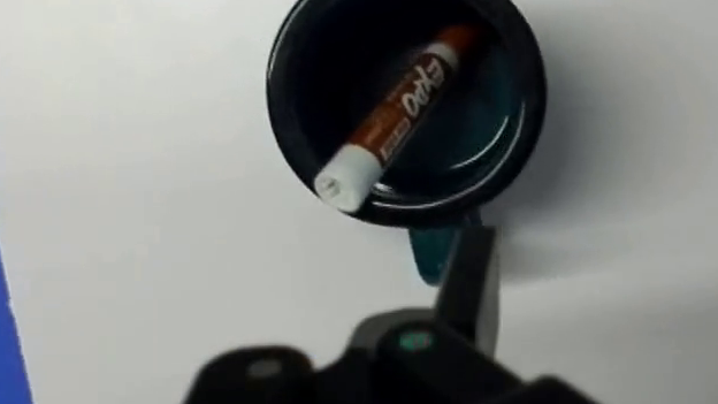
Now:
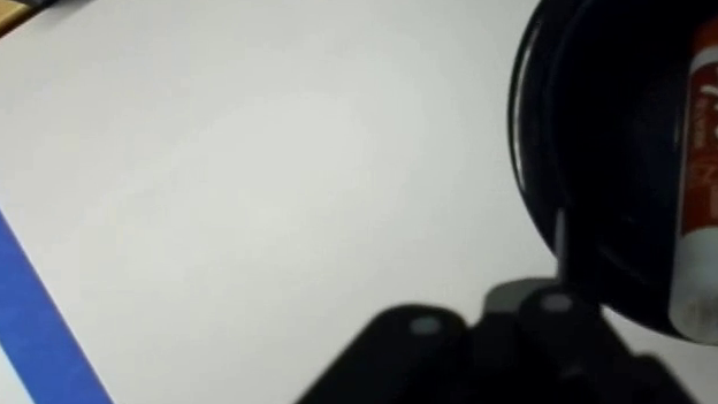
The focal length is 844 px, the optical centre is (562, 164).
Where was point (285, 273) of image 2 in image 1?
[127, 69]
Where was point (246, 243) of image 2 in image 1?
[107, 38]
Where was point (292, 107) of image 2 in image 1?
out of view
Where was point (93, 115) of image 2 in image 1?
out of view
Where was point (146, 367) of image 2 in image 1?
[3, 92]
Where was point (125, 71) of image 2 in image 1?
out of view
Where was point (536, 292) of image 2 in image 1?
on the gripper
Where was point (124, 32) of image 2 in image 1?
out of view
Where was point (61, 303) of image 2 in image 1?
out of view
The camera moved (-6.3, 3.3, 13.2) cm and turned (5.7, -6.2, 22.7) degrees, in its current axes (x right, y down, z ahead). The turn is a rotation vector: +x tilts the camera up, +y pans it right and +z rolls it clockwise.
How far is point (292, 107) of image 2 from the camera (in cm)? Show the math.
Match in image 1: out of view, so can't triangulate
Depth ≈ 29.0 cm
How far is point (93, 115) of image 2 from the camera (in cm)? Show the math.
Match in image 1: out of view, so can't triangulate
Depth ≈ 29.5 cm
